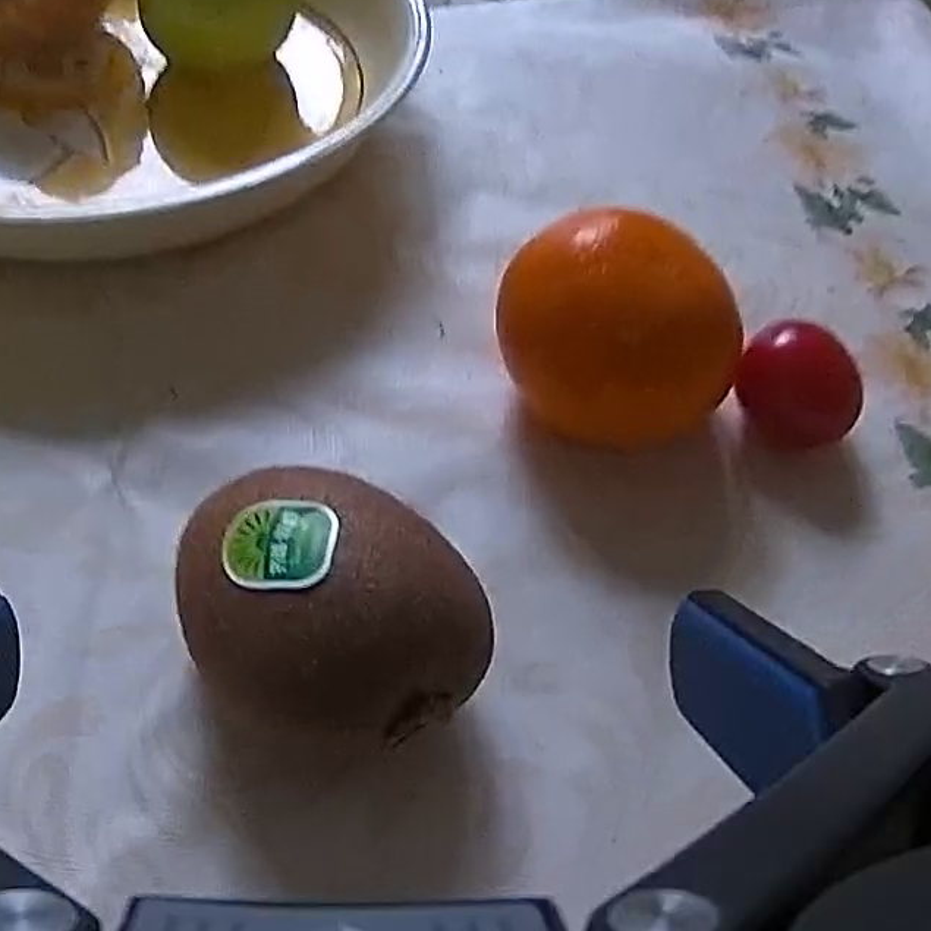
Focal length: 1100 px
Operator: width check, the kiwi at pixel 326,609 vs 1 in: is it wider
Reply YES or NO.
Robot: YES
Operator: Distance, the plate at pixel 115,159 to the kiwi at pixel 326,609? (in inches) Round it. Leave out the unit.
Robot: 7
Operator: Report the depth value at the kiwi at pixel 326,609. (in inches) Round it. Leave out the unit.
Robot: 7
